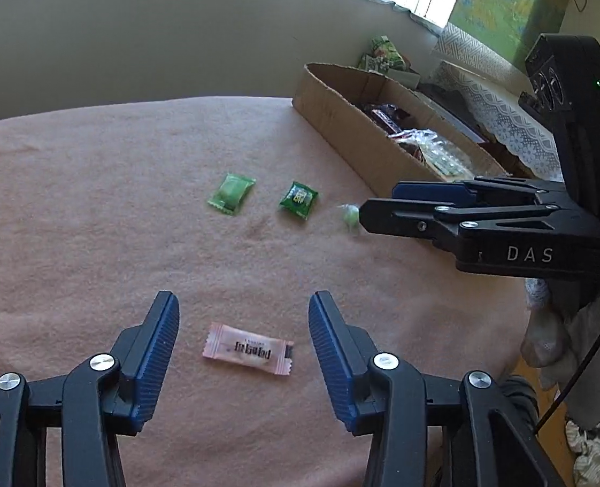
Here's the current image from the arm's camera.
Input: I'd like to know which is nearer the camera: the point at <32, 248> or the point at <503, 80>.
Output: The point at <32, 248>.
Input: What's the 3D distance the point at <328, 167> to the point at <452, 271>?
Output: 6.5 inches.
Input: Which one is closer up, the point at <328, 167> or the point at <452, 271>?
Output: The point at <452, 271>.
Input: The point at <445, 78> is how far from the camera?
Output: 44.8 inches.
Input: The point at <189, 459> and the point at <92, 33>: how much farther off is the second one?
Output: 13.5 inches.
Input: Roughly how far is the point at <503, 80> from the point at <92, 33> in the actual scene?
Output: 74.4 inches.
